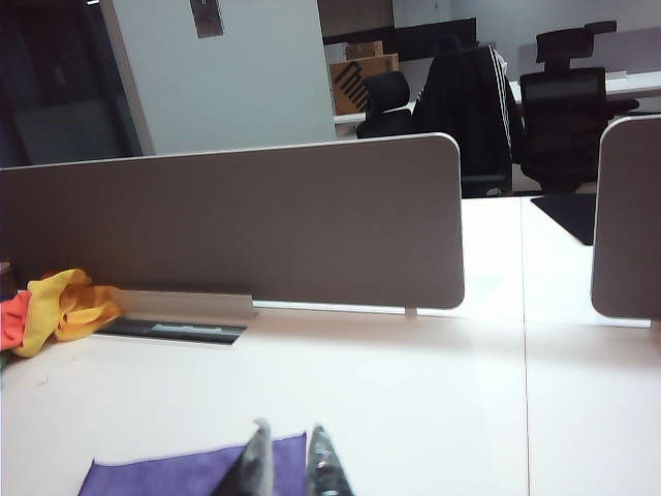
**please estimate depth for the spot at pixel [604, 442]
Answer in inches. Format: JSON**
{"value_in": 22.4}

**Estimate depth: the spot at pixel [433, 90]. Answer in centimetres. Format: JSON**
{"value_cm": 275.8}

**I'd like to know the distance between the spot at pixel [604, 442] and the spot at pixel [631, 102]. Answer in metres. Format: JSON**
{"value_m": 2.688}

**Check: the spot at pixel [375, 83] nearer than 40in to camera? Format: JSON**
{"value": false}

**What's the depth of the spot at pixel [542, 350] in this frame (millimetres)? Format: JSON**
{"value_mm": 746}

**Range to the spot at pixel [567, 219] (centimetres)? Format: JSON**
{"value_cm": 122.5}

